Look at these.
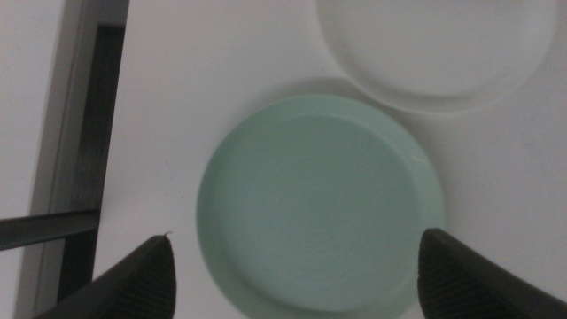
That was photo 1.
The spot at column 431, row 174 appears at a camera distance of 30 centimetres.
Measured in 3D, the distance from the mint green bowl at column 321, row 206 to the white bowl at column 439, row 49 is 16 centimetres.
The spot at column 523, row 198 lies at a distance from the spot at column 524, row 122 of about 6 centimetres.
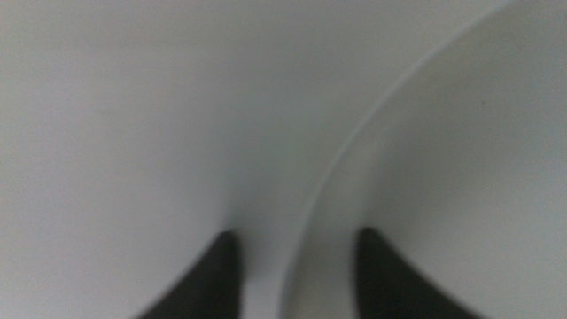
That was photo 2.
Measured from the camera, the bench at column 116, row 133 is 11 centimetres away.
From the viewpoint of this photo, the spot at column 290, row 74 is 11 centimetres away.
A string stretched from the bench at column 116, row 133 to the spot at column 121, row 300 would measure 5 centimetres.
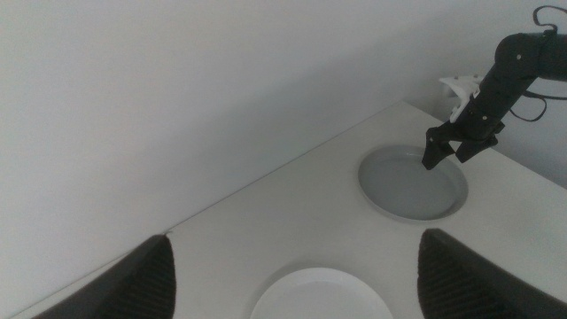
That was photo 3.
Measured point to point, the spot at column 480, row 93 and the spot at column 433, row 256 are 55 centimetres apart.
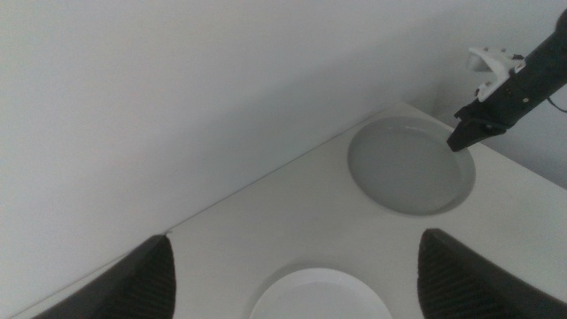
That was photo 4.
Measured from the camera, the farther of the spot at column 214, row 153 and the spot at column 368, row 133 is the spot at column 368, row 133.
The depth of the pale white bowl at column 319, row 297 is 60 centimetres.
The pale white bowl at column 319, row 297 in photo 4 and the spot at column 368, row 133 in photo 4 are 39 centimetres apart.
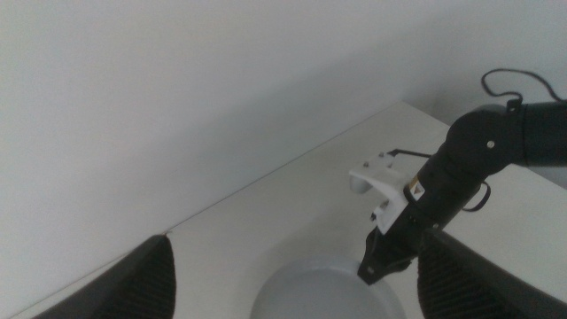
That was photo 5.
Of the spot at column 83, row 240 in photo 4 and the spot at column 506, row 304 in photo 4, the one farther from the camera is the spot at column 83, row 240 in photo 4.
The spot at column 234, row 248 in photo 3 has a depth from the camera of 67 centimetres.
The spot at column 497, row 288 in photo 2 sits 13 centimetres from the camera.
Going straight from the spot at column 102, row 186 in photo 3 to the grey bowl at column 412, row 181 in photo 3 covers 52 centimetres.
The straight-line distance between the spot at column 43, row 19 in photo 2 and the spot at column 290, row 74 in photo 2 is 6 centimetres.
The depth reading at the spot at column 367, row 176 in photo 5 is 46 centimetres.
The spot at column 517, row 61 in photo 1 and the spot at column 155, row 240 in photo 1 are 32 centimetres apart.
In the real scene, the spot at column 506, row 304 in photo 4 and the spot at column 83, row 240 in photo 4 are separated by 60 centimetres, point to point.
